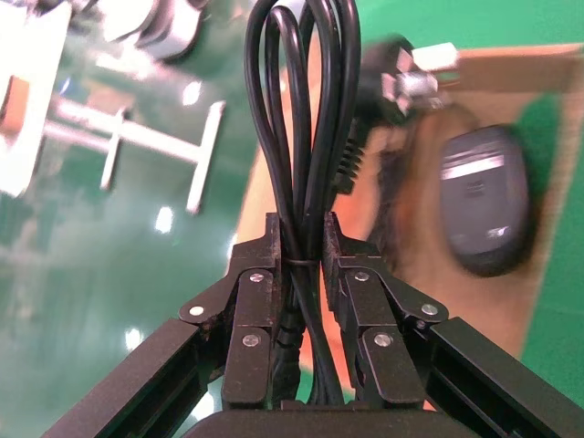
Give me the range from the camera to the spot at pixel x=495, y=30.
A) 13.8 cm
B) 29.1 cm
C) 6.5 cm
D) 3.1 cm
B
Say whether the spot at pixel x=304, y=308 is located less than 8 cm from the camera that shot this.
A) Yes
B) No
B
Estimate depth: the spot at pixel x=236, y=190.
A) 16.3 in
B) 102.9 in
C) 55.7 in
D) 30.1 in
A
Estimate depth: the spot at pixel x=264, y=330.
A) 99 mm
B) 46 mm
A
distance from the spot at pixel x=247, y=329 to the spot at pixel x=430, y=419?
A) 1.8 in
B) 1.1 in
A
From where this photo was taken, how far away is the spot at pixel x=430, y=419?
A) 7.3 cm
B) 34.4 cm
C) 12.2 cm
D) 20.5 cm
A
